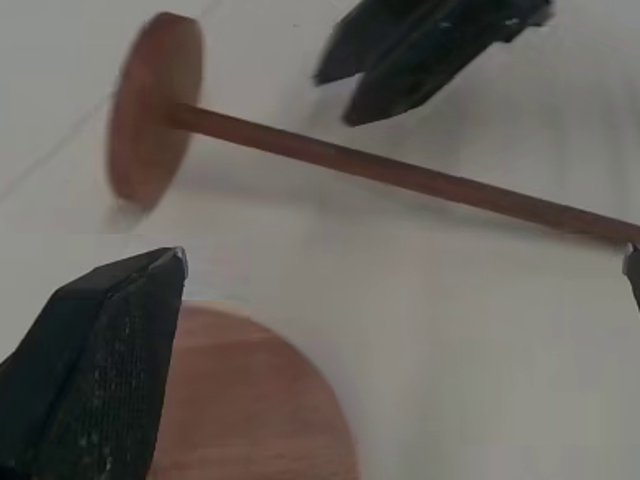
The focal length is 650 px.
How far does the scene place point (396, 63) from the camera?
0.256 metres

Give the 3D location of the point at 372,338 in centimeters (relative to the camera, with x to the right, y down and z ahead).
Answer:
(2.1, 3.9, 25.6)

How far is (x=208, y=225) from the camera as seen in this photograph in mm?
300

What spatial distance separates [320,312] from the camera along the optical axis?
26.5cm

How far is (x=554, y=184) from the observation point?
0.322 metres

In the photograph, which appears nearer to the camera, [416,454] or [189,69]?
[416,454]

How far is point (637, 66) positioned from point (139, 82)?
1.075ft

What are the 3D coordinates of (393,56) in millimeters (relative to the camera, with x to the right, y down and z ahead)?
(30, -74, 256)

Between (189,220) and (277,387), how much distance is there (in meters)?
0.107

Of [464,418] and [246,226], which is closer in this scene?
[464,418]

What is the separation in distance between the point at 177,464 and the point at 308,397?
47mm

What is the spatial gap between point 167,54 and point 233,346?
0.128 meters

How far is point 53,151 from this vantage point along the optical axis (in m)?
0.342

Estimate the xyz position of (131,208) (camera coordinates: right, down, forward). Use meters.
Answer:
(-0.088, -0.015, 0.309)

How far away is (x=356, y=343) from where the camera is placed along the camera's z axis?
255 millimetres

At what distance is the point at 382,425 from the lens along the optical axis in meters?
0.230

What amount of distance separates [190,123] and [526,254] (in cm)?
16.2

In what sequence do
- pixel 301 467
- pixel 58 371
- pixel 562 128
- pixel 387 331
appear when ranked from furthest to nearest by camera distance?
pixel 562 128
pixel 387 331
pixel 301 467
pixel 58 371

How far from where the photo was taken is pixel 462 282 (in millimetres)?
274

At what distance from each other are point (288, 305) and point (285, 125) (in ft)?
0.404

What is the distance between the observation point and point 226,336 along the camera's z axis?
0.795 ft

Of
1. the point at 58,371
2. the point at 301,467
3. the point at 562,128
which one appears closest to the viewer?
the point at 58,371

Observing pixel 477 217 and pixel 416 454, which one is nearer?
pixel 416 454
